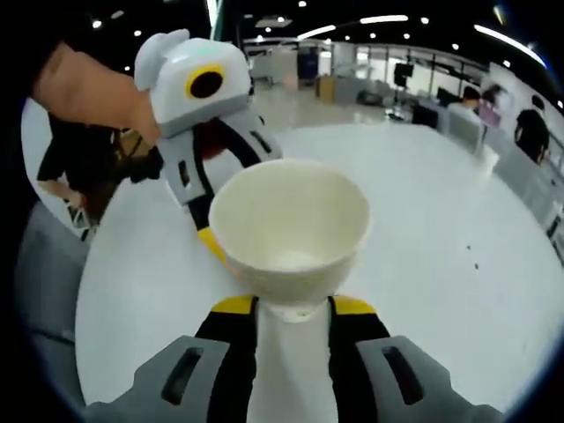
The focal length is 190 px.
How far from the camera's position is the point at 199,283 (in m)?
0.17

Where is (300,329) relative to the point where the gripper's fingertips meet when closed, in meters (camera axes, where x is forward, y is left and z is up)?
(0.009, 0.003, -0.043)

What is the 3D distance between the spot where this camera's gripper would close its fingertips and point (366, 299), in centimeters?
6.9

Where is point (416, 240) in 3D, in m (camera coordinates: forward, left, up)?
(0.198, -0.160, -0.033)

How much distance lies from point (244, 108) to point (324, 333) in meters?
0.20

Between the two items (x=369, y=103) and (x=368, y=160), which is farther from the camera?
(x=369, y=103)

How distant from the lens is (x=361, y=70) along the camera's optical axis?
3726mm

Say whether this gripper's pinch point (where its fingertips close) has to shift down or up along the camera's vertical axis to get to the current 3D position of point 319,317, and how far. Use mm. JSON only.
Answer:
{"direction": "down", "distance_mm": 35}

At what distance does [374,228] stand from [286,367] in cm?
18.3

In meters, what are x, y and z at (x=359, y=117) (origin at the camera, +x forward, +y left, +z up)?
(3.314, -1.414, 2.000)

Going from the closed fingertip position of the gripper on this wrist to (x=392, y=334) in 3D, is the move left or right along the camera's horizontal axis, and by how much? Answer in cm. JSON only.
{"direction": "right", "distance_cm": 8.0}

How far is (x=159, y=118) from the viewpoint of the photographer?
0.304 feet

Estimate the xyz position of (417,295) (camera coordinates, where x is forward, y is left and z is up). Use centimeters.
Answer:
(14.6, -13.0, -8.4)

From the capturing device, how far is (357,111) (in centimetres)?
372.0

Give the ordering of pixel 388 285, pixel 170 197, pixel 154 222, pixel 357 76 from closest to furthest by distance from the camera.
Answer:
pixel 388 285 → pixel 154 222 → pixel 170 197 → pixel 357 76

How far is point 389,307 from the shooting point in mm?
143

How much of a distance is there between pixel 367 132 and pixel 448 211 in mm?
336

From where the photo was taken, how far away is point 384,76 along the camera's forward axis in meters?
3.59

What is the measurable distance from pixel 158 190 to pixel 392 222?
40.7 centimetres

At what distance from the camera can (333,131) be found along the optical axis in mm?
462

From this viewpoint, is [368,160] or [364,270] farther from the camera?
[368,160]

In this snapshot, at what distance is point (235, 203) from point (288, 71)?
6.17m

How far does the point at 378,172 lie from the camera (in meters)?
0.31

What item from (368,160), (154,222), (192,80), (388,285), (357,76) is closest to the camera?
(192,80)

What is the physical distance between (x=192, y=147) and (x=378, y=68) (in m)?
5.74

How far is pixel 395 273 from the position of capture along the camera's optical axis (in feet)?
0.55

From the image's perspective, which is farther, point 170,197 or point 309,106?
point 309,106
